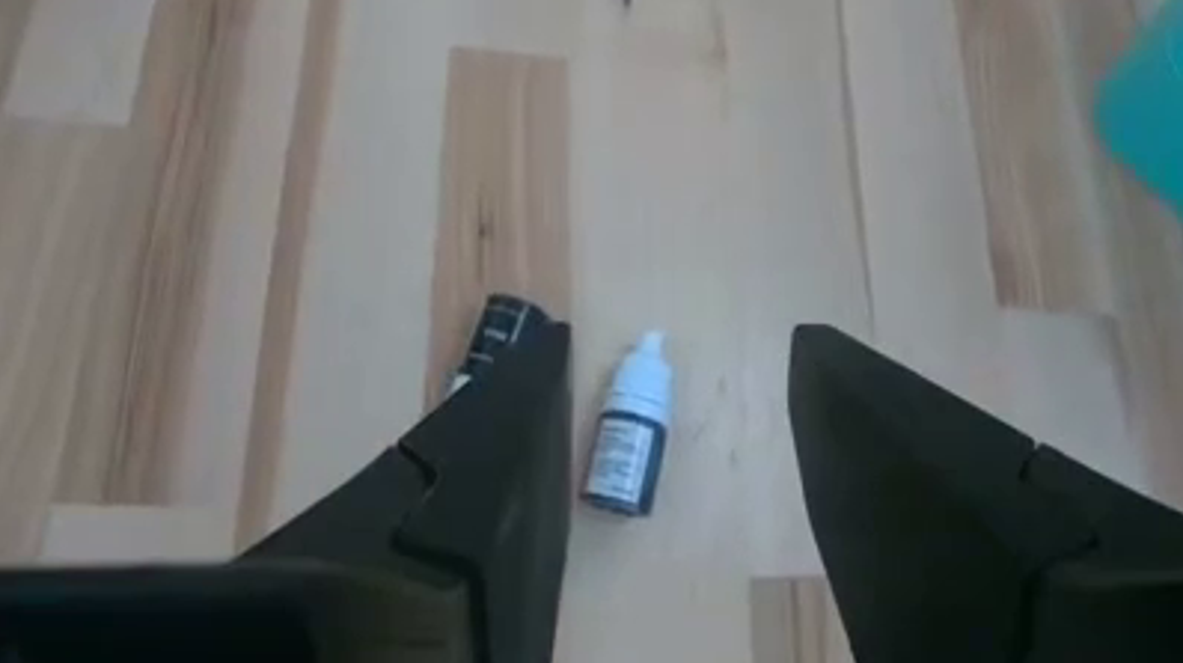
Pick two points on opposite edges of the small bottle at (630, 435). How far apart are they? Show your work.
Actual size ≈ 5.1 cm
Opposite edges: (614, 513), (652, 330)
Size in the image = √((652 − 614)² + (513 − 330)²) = 187 px
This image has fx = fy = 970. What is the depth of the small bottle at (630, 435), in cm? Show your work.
Distance from the camera = focal length × actual size / size in the image = 970 × 5.1 / 187 = 26.5 cm
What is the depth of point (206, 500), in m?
0.241
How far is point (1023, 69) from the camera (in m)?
0.343
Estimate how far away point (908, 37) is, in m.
0.338
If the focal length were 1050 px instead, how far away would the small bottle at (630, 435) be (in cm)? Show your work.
Distance from the camera = focal length × actual size / size in the image = 1050 × 5.1 / 187 = 28.6 cm
